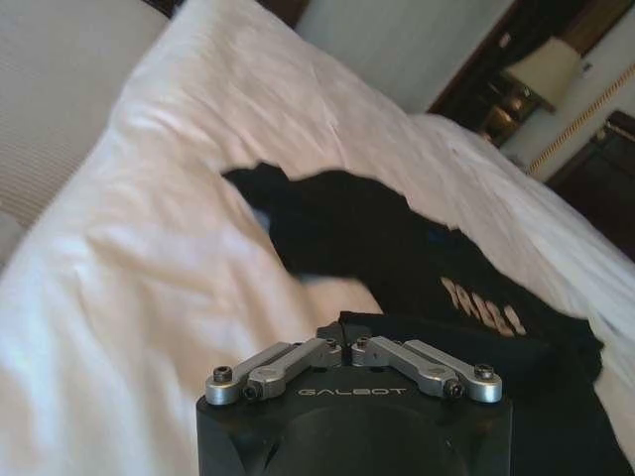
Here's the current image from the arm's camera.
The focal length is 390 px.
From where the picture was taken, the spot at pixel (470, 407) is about 12.1 cm away.
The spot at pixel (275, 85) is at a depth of 81.2 cm.
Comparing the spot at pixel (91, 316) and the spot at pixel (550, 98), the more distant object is the spot at pixel (550, 98).
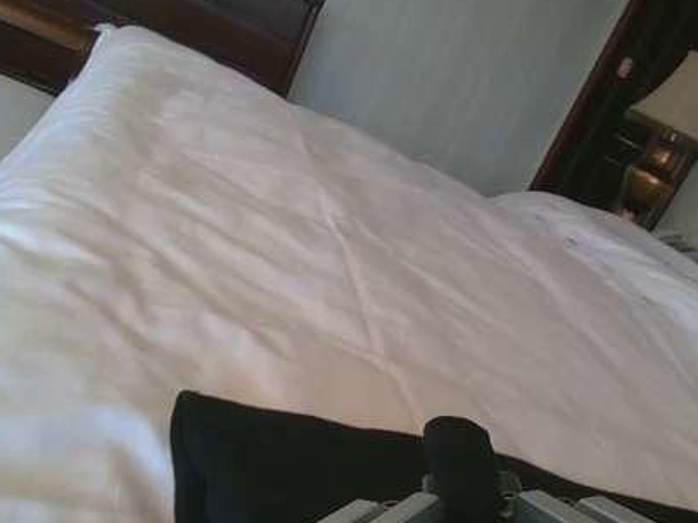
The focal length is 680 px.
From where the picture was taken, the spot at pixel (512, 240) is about 122.7 cm away.
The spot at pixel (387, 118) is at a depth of 371.7 cm.
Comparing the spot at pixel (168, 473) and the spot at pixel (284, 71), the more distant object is the spot at pixel (284, 71).
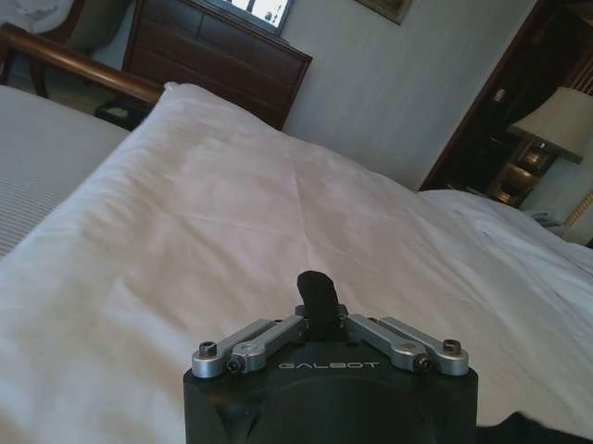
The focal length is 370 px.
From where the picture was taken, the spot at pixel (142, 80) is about 117.5 cm away.
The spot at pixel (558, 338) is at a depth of 66.9 cm.
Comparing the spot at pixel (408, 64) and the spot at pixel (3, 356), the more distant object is the spot at pixel (408, 64).
